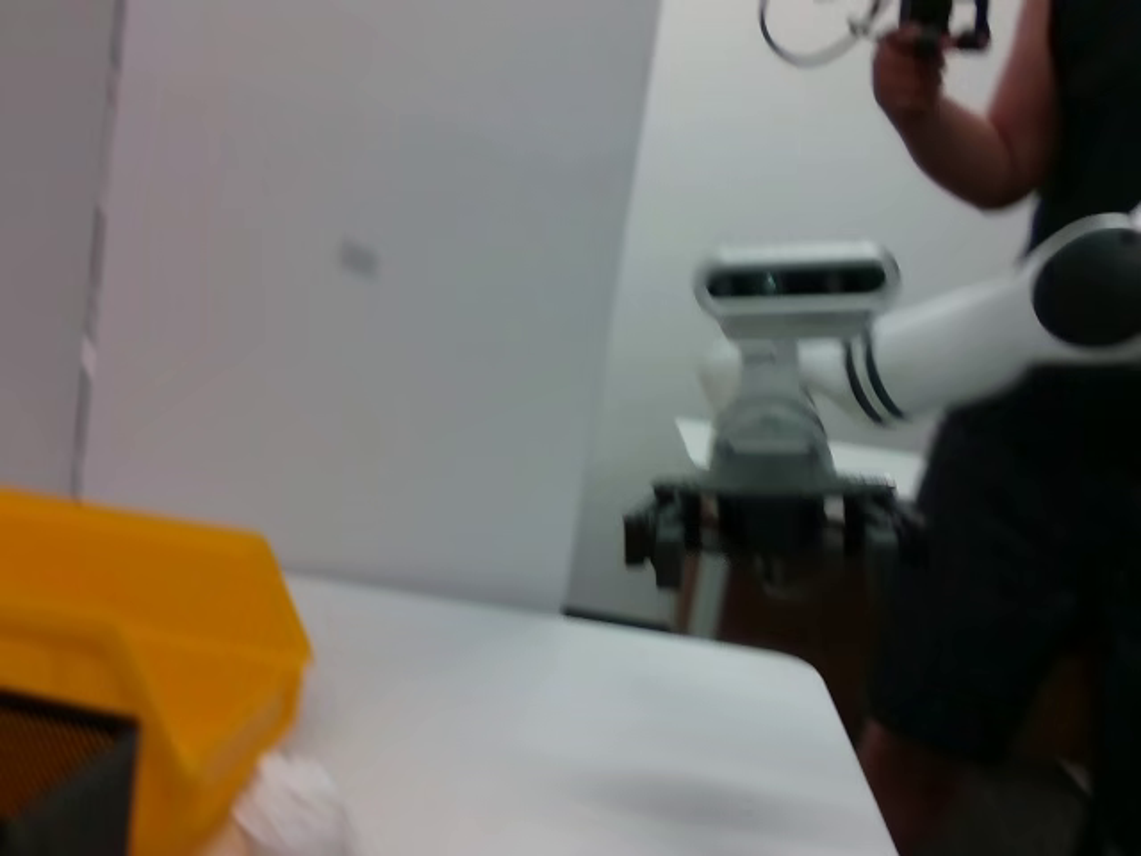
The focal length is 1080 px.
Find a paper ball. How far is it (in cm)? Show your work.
Location: (293, 803)
Opposite edges: (236, 803), (343, 803)
Span in the image = 343 − 236 = 107 px
Real span ≈ 4.4 cm
Depth = focal length × real span ÷ span in the image = 1080 × 4.4 ÷ 107 = 44.4 cm
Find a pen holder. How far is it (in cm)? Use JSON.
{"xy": [63, 785], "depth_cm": 32.4}
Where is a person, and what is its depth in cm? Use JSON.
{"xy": [1017, 446], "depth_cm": 118.3}
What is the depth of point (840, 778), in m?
0.65
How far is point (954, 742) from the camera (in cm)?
127.0
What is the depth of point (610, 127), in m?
0.83
